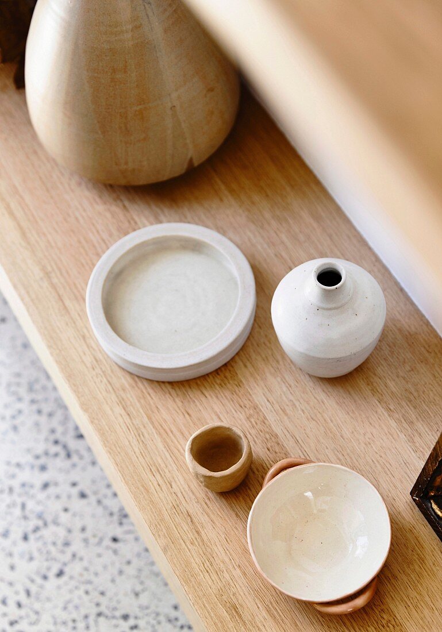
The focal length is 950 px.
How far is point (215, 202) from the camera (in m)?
1.13
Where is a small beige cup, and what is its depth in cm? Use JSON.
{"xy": [219, 456], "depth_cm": 97.8}
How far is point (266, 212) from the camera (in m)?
1.12
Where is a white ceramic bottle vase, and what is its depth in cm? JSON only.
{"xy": [329, 315], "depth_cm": 92.9}
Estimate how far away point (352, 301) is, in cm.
93.3
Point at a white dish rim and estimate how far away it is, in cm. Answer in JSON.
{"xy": [184, 358], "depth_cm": 100.5}
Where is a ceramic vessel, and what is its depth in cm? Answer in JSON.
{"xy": [172, 301], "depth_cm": 107.2}
